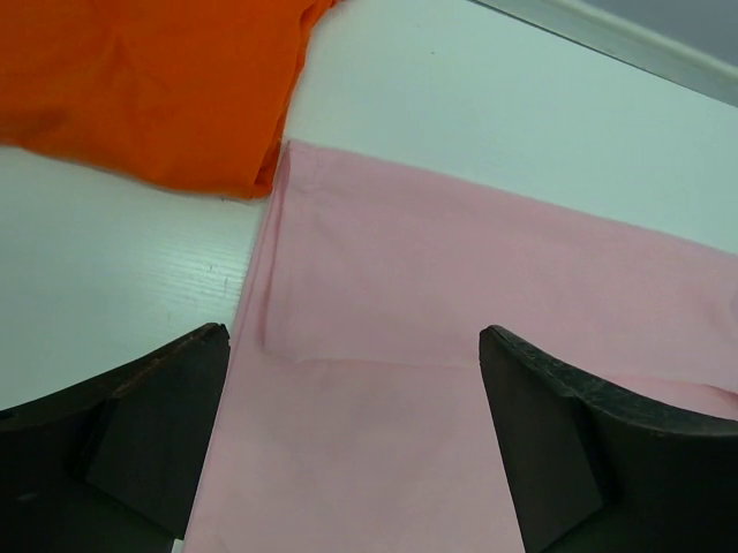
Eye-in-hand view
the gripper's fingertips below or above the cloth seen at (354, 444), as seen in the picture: above
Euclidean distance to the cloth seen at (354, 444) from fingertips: 181 mm
